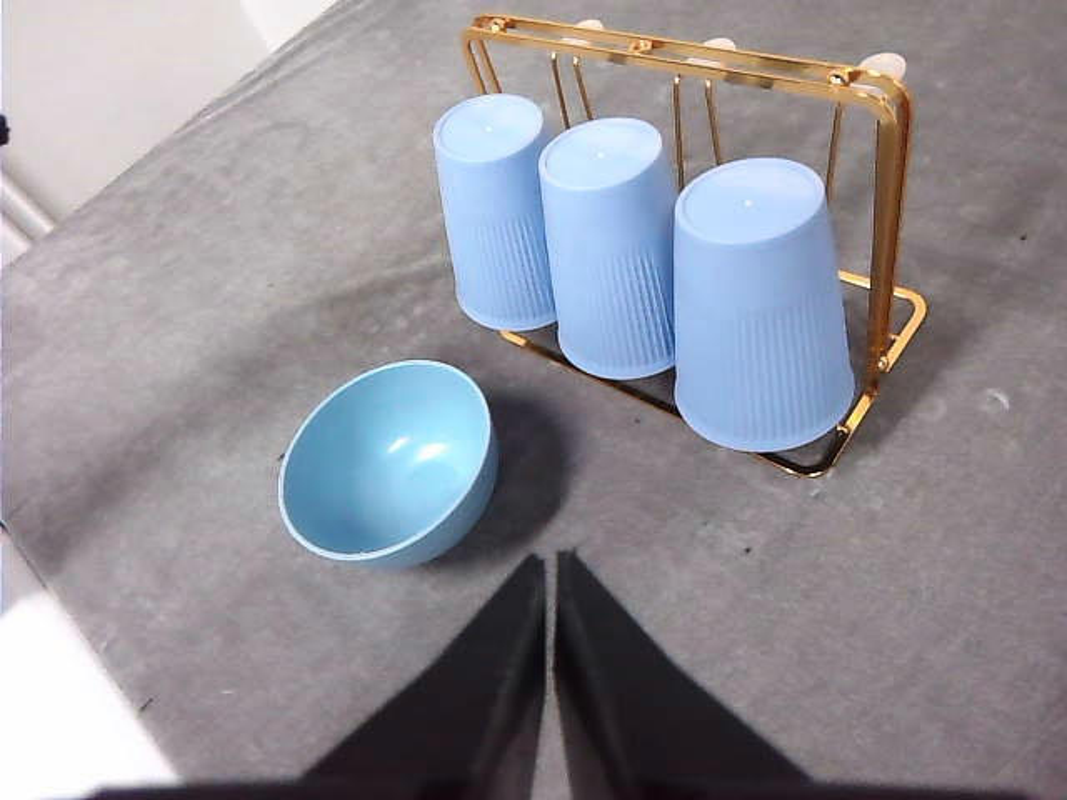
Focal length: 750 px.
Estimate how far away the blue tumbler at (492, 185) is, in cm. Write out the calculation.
True size: about 12.5 cm
Opposite edges: (489, 95), (498, 329)
Size in pixels = sqrt((498 - 489)^2 + (329 - 95)^2) = 234 px
Depth = focal length * true size / size in pixels = 750 * 12.5 / 234 = 40.1 cm
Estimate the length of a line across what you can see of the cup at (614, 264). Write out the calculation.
True size: about 12.5 cm
Opposite edges: (601, 120), (626, 378)
Size in pixels = sqrt((626 - 601)^2 + (378 - 120)^2) = 259 px
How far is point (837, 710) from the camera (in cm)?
31.0
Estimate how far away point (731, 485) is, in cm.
38.2
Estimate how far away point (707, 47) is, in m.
0.304
